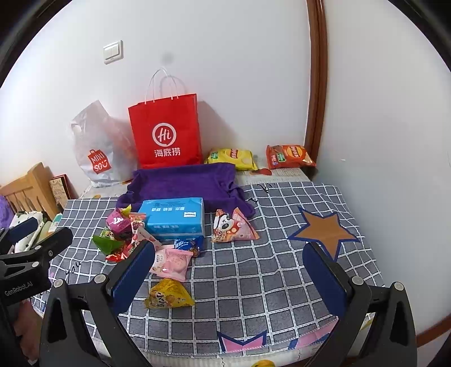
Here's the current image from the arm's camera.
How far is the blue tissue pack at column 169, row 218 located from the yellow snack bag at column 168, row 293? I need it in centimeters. ~16.4 centimeters
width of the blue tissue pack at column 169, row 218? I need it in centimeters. ~9.4 centimeters
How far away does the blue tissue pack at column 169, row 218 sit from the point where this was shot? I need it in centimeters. ~35.3 centimeters
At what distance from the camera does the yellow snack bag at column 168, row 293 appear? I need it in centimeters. ~23.1 centimeters
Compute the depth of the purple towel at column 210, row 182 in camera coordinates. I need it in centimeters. ~55.7 centimeters
